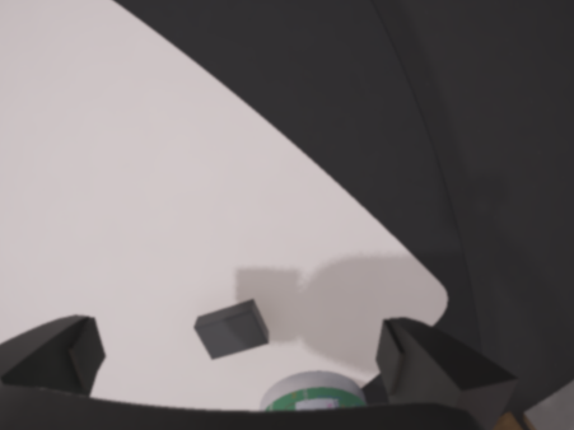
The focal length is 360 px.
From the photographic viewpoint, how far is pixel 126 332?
186mm

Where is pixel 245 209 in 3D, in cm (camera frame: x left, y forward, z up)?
(2.0, 17.1, 0.3)

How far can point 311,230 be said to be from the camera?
174 mm

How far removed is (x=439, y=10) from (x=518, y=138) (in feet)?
1.341

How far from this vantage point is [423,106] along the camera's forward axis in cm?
83.1

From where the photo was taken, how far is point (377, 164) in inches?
6.61

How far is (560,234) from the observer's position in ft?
3.071

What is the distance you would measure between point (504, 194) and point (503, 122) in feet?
0.656

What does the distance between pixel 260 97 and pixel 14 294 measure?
19.2 cm

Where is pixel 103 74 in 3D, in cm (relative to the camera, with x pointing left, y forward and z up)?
(8.9, 15.1, 7.0)

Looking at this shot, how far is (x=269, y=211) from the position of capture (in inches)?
6.75

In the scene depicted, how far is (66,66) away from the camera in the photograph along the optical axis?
148mm

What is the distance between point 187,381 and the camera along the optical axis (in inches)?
7.71
